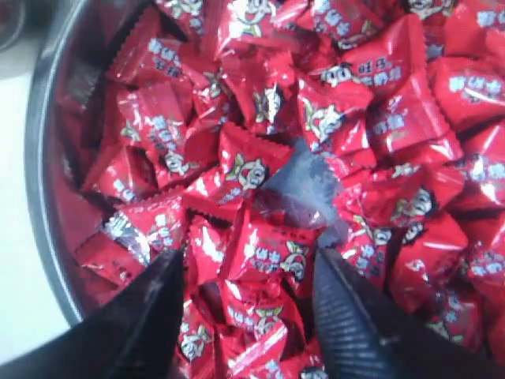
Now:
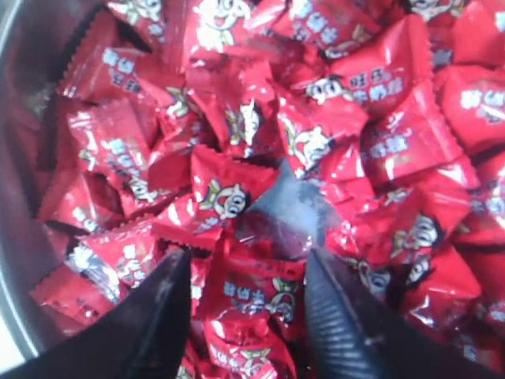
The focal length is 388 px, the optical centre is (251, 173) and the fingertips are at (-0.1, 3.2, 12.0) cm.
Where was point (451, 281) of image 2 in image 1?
[441, 237]
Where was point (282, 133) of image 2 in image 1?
[300, 111]
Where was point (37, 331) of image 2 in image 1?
[75, 292]
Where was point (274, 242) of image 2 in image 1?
[287, 213]
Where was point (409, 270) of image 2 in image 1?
[405, 230]
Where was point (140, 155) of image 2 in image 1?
[177, 131]
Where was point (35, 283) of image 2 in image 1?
[76, 248]
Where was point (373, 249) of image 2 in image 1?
[377, 211]
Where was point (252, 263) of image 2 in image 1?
[269, 229]
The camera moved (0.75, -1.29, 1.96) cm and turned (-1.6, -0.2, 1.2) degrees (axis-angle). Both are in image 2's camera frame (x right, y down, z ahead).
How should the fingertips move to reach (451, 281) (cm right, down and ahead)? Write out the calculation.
Match in image 1: (441, 237)
Lens distortion: small
With the camera's turn undone = (441, 237) rotated by (1.6, 0.2, -1.2) degrees = (443, 222)
Disparity in y = 222 − 281 = -59 px
Pixels from centre = 222 − 173 = 49 px
Depth = (focal length × move down − pixels from centre × move ahead) / disparity = (388 × (-1.29) − 49 × 1.96) / (-59) = (-500.52 − 96.04) / (-59) = -596.56 / (-59) = 10.1 cm
Right of the camera = (x − centre x) × depth / focal length = (451 − 251) × 10.1 / 388 = 5.2 cm
Down from the camera = (y − centre y) × depth / focal length = (281 − 173) × 10.1 / 388 = 2.8 cm
From the fingertips = (right, down, depth) − fingertips = (5.2, 2.8, 10.1) − (-0.1, 3.2, 12.0) = (5.3, -0.4, -1.9) cm
Would the fingertips close on that exact spot? no
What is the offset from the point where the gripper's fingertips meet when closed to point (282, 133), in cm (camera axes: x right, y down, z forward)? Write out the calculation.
Match in image 1: (300, 111)
Lens distortion: small
With the camera's turn undone = (300, 111) rotated by (1.6, 0.2, -1.2) degrees = (300, 99)
Disparity in y = 99 − 133 = -34 px
Pixels from centre = 99 − 173 = -74 px
Depth = (focal length × move down − pixels from centre × move ahead) / disparity = (388 × (-1.29) − (-74) × 1.96) / (-34) = (-500.52 − (-145.04)) / (-34) = -355.48 / (-34) = 10.5 cm
Right of the camera = (x − centre x) × depth / focal length = (282 − 251) × 10.5 / 388 = 0.8 cm
Down from the camera = (y − centre y) × depth / focal length = (133 − 173) × 10.5 / 388 = -1.1 cm
From the fingertips = (right, down, depth) − fingertips = (0.8, -1.1, 10.5) − (-0.1, 3.2, 12.0) = (0.9, -4.3, -1.5) cm
Would the fingertips close on that exact spot? no
